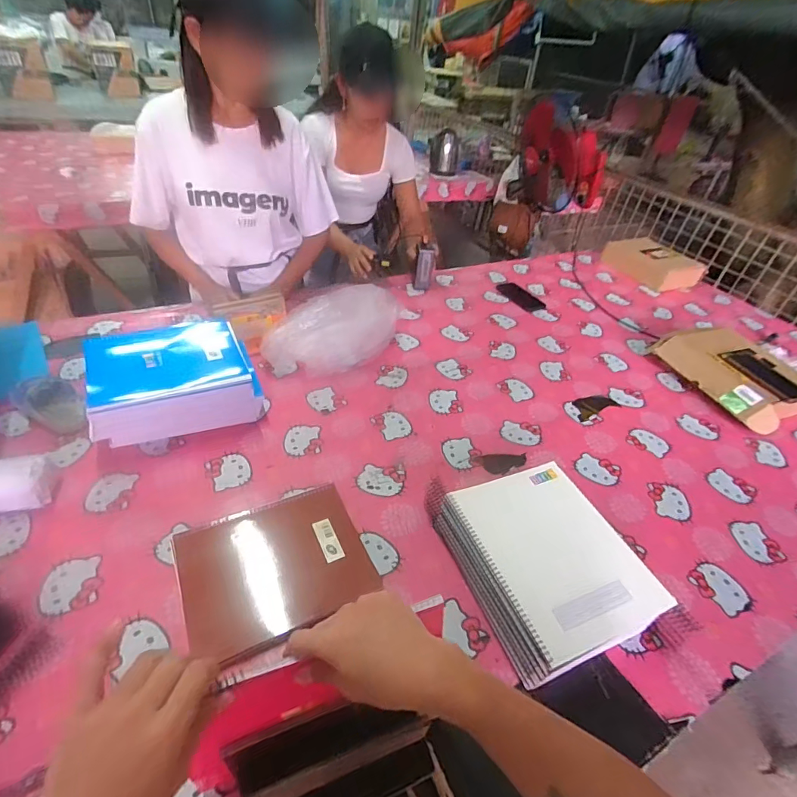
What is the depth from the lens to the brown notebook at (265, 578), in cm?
64.3
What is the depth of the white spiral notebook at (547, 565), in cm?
61.3
